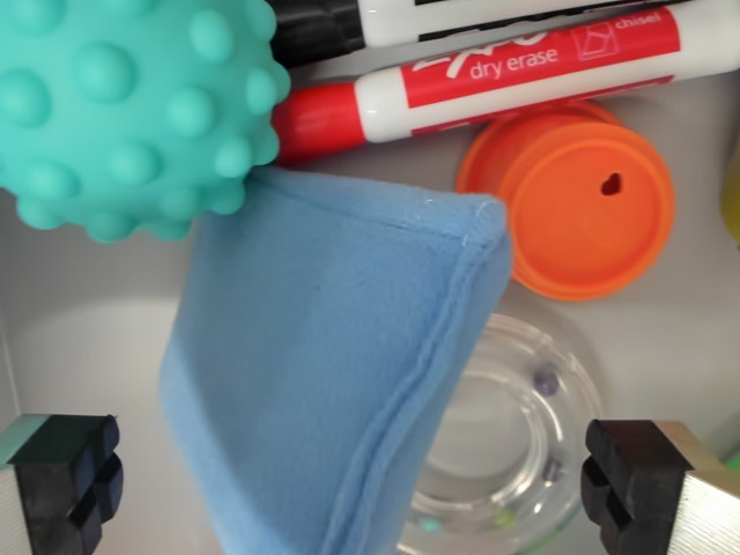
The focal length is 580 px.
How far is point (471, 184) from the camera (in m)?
0.154
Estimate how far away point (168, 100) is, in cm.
10.2
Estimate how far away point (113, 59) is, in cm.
9.6
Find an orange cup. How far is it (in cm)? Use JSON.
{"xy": [584, 185], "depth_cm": 13.1}
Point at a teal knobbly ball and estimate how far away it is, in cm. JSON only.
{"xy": [137, 103], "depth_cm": 10.0}
